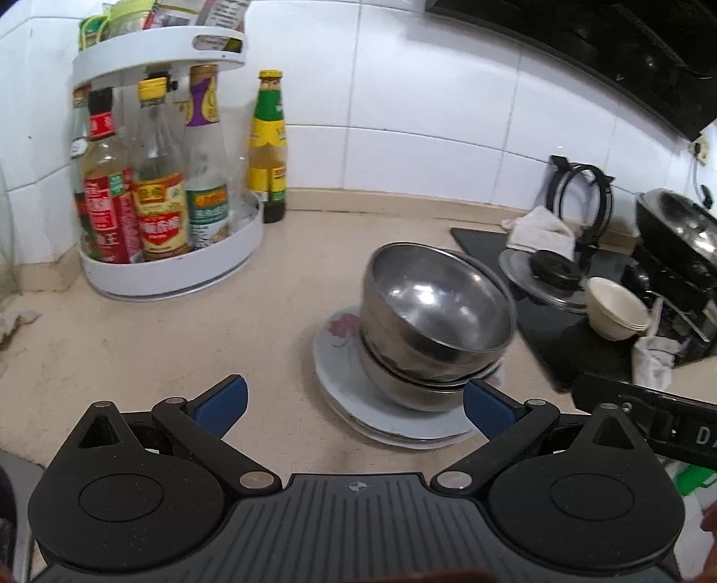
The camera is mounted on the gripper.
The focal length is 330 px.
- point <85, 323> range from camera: 298 millimetres
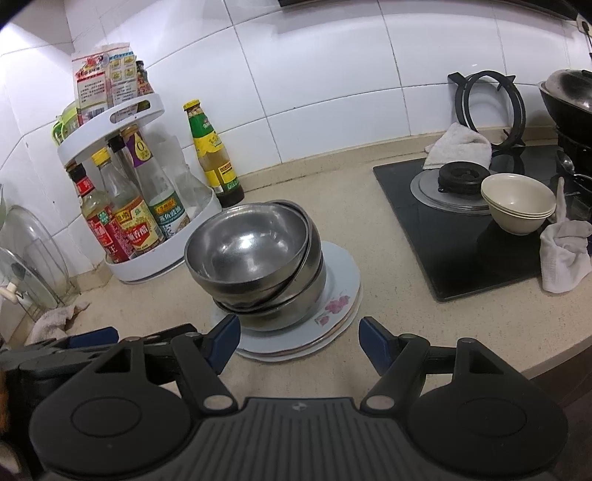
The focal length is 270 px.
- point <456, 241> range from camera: 322 millimetres
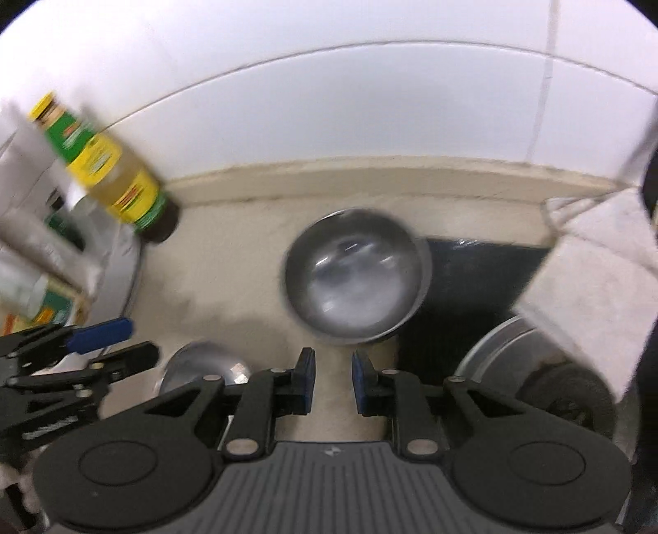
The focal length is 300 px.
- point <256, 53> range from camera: 203 millimetres
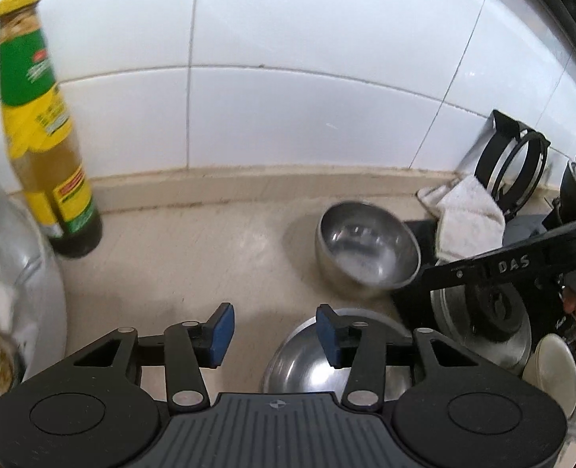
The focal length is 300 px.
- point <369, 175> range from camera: 413 millimetres
